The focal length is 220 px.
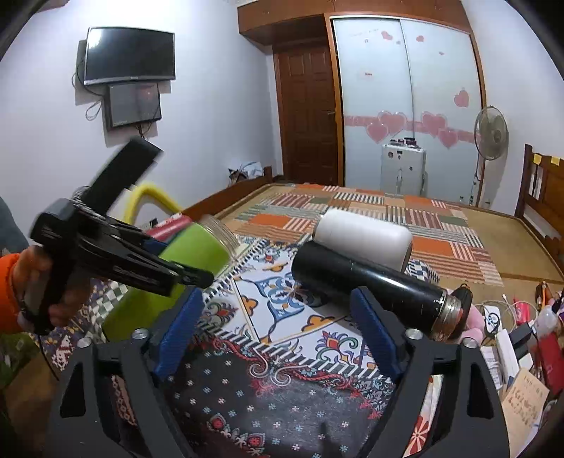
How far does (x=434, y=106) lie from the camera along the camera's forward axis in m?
1.327

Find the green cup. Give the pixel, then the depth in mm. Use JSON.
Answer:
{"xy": [200, 249], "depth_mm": 196}

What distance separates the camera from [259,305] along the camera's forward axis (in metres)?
0.270

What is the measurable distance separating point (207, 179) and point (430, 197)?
212.1 cm

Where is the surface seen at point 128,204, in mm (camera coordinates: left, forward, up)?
(925, 1142, 183)

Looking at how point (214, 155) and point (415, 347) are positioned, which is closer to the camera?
point (415, 347)

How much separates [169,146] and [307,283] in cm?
155.1

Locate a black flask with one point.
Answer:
[367, 282]

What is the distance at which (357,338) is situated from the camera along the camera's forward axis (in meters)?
0.208

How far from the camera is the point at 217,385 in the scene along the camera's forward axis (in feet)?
0.542

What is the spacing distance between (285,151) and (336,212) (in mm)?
2785

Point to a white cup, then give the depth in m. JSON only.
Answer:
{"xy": [367, 236], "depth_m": 0.260}

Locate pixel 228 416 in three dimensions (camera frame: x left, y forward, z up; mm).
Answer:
(40, 135, -157)

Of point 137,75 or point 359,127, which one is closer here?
point 137,75

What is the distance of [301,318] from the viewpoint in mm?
245

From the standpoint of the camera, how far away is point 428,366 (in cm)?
5.1

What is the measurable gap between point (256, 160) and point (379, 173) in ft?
4.631

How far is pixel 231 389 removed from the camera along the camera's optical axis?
0.530ft

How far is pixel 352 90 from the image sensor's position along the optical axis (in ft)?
5.394

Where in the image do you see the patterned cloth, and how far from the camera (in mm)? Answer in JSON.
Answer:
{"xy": [282, 405], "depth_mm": 147}

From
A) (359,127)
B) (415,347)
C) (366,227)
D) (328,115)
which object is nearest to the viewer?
(415,347)
